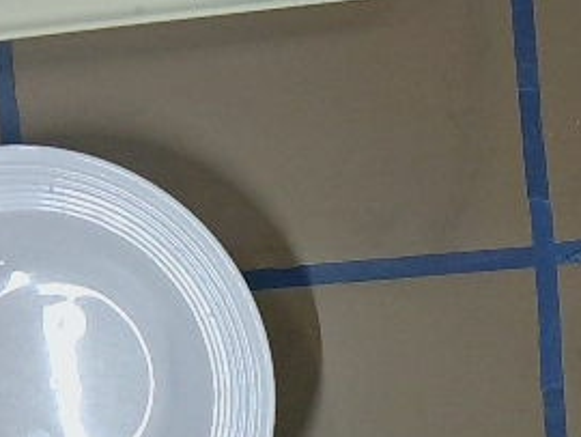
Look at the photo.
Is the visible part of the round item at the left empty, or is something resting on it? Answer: Empty
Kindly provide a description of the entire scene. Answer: A pale, shiny plate with concentric ridges near its rim is partly visible at the lower left, casting a shadow on a brown surface. Strips of blue tape cross the surface in a grid-like pattern. The straight edge of a pale object extends along the upper left of the view.
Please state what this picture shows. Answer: The picture shows part of a glossy, pale plate on a brown surface marked with strips of blue tape.
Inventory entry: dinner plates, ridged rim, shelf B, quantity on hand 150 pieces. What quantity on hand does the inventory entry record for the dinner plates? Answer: 150 pieces
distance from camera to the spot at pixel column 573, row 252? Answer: About 45.4 cm.
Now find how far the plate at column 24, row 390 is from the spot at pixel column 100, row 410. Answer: About 3.7 cm.
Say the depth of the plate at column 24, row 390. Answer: About 50.0 cm.
